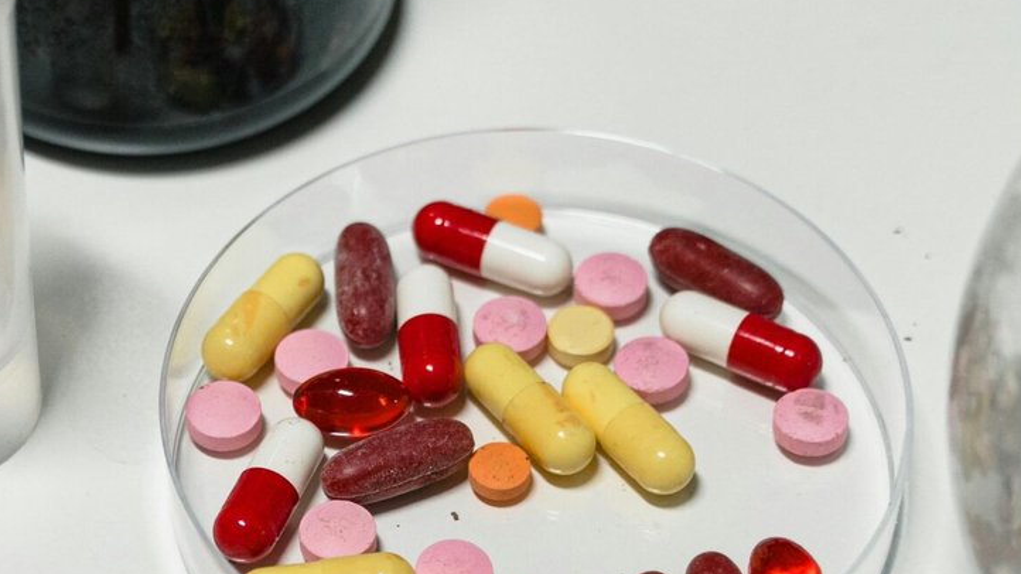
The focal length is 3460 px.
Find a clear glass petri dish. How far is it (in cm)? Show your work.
Location: (593, 504)
Endpoints: (159, 409), (898, 484)
Size in the image = √((898 − 159)² + (484 − 409)²) = 743 px
Actual size ≈ 9.5 cm
Depth = focal length × actual size / size in the image = 3460 × 9.5 / 743 = 44.2 cm
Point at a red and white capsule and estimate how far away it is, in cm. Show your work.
Location: (743, 341)
Endpoints: (661, 307), (818, 373)
Size in the image = √((818 − 661)² + (373 − 307)²) = 170 px
Actual size ≈ 2.2 cm
Depth = focal length × actual size / size in the image = 3460 × 2.2 / 170 = 44.8 cm
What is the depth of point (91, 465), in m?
0.441
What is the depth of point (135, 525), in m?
0.436
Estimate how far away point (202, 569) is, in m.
0.426
